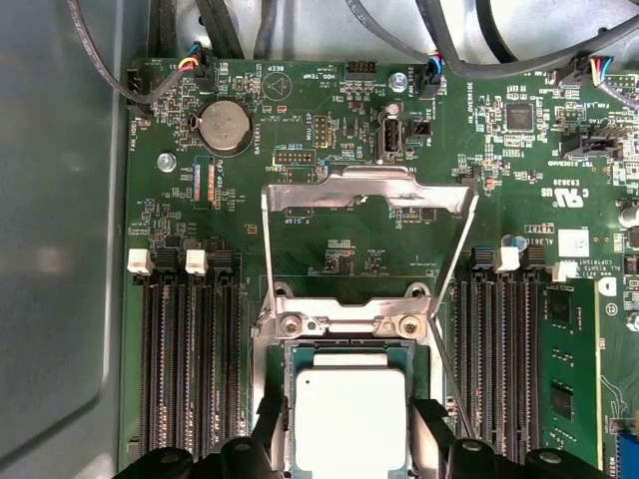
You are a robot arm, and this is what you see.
<question>What's the camera depth reading for the thin locking lever near column 451, row 384? Don't use digits.</question>
<answer>Sixteen centimetres.</answer>
<question>How far is point column 266, row 154 from me, looking through this camera? Don't use digits.</question>
<answer>Sixteen centimetres.</answer>
<question>How far from the camera would you say the cpu cover near column 364, row 191 is? Don't use digits.</question>
<answer>Eleven centimetres.</answer>
